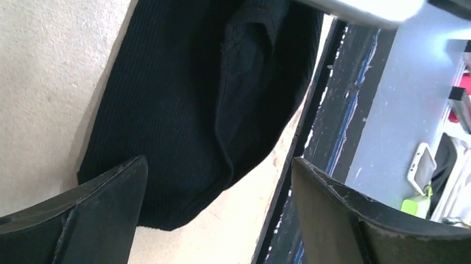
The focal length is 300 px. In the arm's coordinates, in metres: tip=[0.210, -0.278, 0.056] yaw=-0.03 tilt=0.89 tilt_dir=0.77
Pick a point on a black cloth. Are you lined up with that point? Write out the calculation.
Black cloth: at (208, 84)
Spot straight below the gripper: (176, 142)
Gap right in the image ≈ 0.022 m
Gap up in the image ≈ 0.034 m
Image right, in the arm's axes = (cos(yaw), sin(yaw)) = (cos(-0.03), sin(-0.03)) = (1.000, -0.030)
Image up, in the arm's axes = (-sin(yaw), cos(yaw)) = (0.030, 1.000)
Move = gap right × image right + gap up × image up = 0.022 × (1.000, -0.030) + 0.034 × (0.030, 1.000) = (0.023, 0.033) m
Goal = tip + move = (0.210, -0.278) + (0.023, 0.033) = (0.233, -0.245) m
Distance to move = √(0.023² + 0.033²) = 0.040 m
Lined up (within 0.02 m)? 0.040 ≥ 0.02, so no
